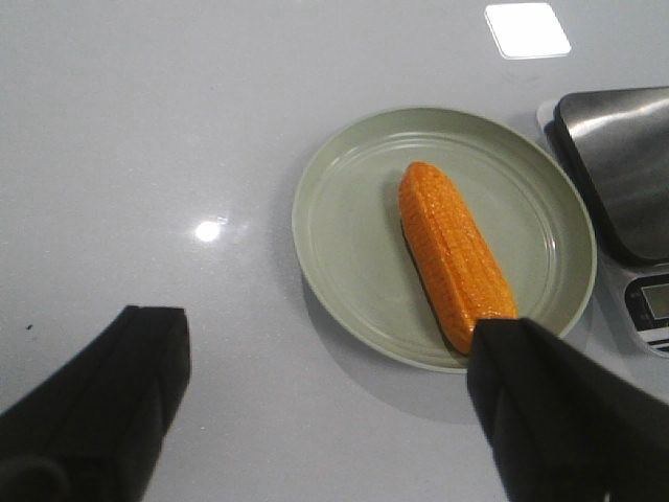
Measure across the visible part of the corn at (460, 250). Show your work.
Physical size ≈ 4.5 cm
Edge pixels: (416, 268), (485, 241)
Apparent size = √((485 - 416)² + (268 - 241)²) = 74 px
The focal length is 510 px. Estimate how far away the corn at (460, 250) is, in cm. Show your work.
Distance = focal length · physical size / apparent size = 510 · 4.5 / 74 = 31.0 cm
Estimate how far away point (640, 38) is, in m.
0.483
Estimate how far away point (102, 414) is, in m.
0.076
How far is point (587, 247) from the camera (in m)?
0.332
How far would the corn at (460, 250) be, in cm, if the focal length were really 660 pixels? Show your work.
Distance = focal length · physical size / apparent size = 660 · 4.5 / 74 = 40.1 cm
